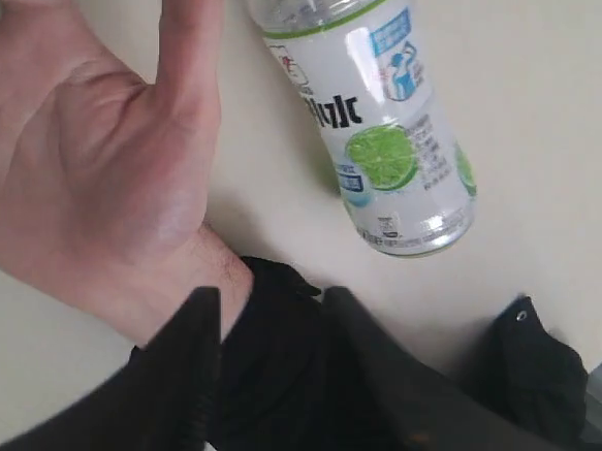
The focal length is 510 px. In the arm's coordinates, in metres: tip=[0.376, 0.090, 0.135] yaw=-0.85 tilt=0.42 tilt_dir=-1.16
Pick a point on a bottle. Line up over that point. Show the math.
Bottle: pixel (335, 14)
Going straight down, the gripper lands at: (199, 200)
Gap right in the image: about 0.065 m
Gap up in the image: about 0.052 m
Image right, in the arm's axes = (cos(yaw), sin(yaw)) = (cos(-0.85), sin(-0.85)) = (0.660, -0.751)
Image up, in the arm's axes = (-sin(yaw), cos(yaw)) = (0.751, 0.660)
Move = gap right * image right + gap up * image up = 0.065 * (0.660, -0.751) + 0.052 * (0.751, 0.660) = (0.082, -0.014) m
New position = tip + move = (0.376, 0.090) + (0.082, -0.014) = (0.458, 0.076) m
Length of the move = sqrt(0.082^2 + (-0.014)^2) = 0.083 m
Lined up already (within 0.02 m)? 0.083 >= 0.02, so no
